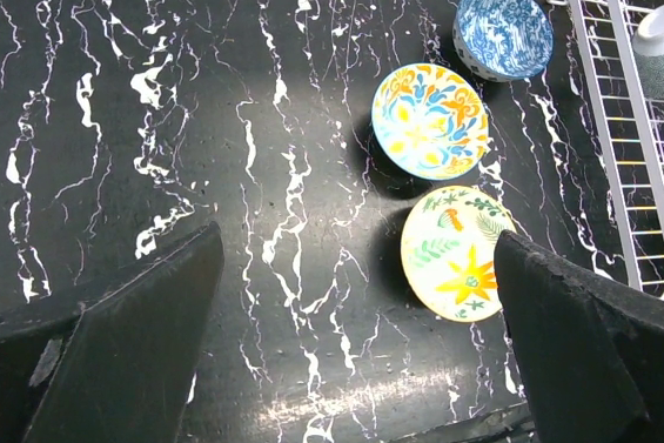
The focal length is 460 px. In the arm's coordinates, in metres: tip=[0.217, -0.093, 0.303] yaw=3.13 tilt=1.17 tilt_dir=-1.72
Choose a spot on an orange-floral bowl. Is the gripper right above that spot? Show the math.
Orange-floral bowl: pixel (429, 115)
Spot straight below the gripper: (266, 280)
Error right in the image ≈ 0.161 m
Error up in the image ≈ 0.177 m
Image right, in the arm's axes = (cos(yaw), sin(yaw)) = (cos(3.13), sin(3.13)) = (-1.000, 0.012)
Image up, in the arm's axes = (-sin(yaw), cos(yaw)) = (-0.012, -1.000)
Move = error right · image right + error up · image up = 0.161 · (-1.000, 0.012) + 0.177 · (-0.012, -1.000) = (-0.163, -0.175) m
Target = tip + move = (0.217, -0.093) + (-0.163, -0.175) = (0.054, -0.268) m
Distance to move = √((-0.163)² + (-0.175)²) = 0.239 m
Lined up (within 0.02 m)? 0.239 ≥ 0.02, so no
